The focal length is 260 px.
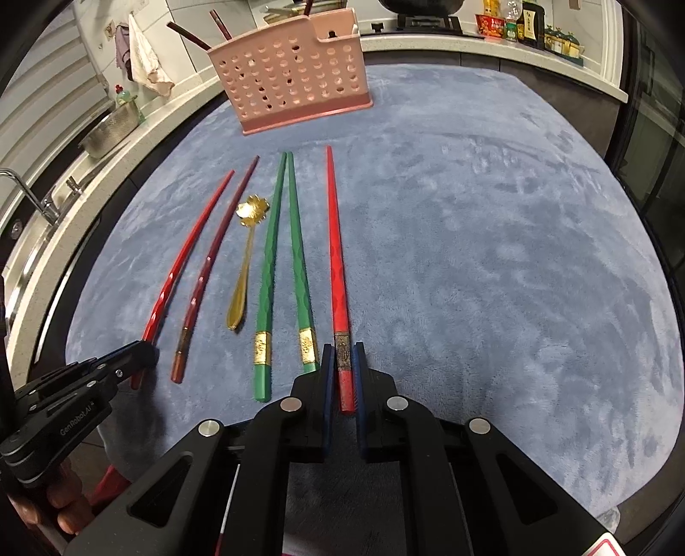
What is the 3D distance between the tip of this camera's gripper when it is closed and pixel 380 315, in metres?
0.031

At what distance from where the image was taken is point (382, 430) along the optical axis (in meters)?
0.070

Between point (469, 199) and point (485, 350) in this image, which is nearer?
point (485, 350)

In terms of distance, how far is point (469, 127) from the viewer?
0.227 m

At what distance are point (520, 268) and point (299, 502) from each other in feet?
0.594

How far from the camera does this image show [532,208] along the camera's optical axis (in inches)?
6.22

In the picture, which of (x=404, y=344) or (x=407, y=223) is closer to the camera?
(x=404, y=344)

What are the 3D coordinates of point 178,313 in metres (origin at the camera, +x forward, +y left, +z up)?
(0.176, 0.128, -0.020)

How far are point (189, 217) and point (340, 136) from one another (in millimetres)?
182

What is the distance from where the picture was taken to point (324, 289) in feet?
0.522

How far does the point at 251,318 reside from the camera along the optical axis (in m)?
0.159

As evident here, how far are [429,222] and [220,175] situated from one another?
0.791ft

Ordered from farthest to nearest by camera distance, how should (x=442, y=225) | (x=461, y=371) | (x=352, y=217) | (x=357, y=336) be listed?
(x=352, y=217) → (x=442, y=225) → (x=357, y=336) → (x=461, y=371)

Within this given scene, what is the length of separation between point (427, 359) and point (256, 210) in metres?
0.169

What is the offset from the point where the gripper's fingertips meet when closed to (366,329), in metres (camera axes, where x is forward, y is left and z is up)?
(0.012, -0.011, 0.014)

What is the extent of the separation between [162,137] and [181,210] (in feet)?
1.192

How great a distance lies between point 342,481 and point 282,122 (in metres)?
0.378

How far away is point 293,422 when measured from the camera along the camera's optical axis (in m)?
0.071

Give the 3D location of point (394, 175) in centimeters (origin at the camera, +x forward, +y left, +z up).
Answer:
(20.1, -4.1, 9.2)

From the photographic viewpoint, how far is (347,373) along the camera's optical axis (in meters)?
0.120

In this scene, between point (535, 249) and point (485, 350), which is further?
point (535, 249)

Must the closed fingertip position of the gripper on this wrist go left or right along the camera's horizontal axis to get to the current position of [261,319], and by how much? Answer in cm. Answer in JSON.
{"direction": "left", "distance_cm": 5.1}

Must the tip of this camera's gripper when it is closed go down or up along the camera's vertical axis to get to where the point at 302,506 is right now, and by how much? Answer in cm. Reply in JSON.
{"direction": "down", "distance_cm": 7.2}

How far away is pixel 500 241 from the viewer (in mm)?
150

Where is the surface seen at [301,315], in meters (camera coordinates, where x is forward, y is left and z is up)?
(0.150, 0.024, -0.016)

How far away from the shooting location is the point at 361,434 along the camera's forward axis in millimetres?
69

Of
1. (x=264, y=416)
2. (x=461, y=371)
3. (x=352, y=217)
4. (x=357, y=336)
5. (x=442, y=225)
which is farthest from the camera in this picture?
(x=352, y=217)
